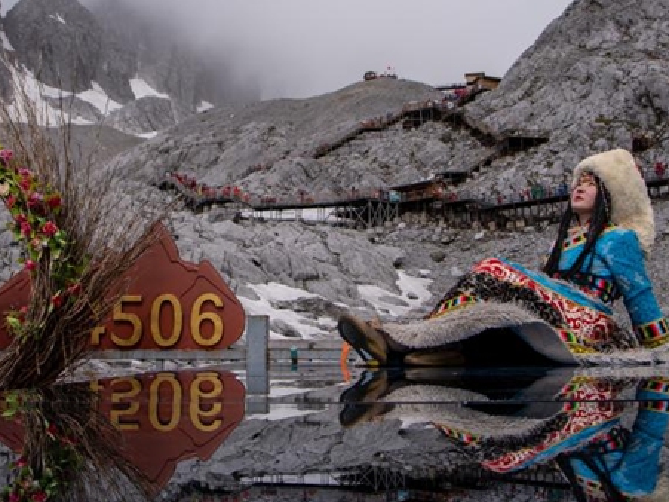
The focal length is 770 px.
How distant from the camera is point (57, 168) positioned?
4974 millimetres

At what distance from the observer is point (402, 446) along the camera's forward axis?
6.99 feet

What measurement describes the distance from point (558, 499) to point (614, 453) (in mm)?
450

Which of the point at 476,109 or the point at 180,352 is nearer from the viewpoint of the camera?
the point at 180,352

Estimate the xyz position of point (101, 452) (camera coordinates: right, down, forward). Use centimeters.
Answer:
(-68, 58, 222)

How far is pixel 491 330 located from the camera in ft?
15.4

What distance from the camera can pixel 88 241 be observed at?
16.2 feet

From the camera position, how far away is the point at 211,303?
20.5ft

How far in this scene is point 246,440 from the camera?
7.75ft

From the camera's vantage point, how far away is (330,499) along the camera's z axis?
62.0 inches

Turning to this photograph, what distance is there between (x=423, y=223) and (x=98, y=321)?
3663cm

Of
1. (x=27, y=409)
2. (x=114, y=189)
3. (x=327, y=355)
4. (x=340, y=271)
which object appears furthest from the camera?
(x=340, y=271)

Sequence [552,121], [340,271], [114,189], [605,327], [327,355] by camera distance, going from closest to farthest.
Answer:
[605,327], [114,189], [327,355], [340,271], [552,121]

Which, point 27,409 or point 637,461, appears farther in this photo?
point 27,409

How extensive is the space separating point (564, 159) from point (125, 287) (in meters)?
38.7

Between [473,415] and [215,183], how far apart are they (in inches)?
2160

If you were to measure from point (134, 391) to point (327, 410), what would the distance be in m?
1.75

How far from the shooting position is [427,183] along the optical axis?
1654 inches

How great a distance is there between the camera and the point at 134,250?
538 cm

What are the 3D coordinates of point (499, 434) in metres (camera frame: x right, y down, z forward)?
(0.47, 0.53, 2.25)

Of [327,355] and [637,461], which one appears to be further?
[327,355]

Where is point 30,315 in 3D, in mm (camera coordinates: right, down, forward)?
(-1829, 388, 4572)

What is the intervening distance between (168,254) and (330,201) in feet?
125
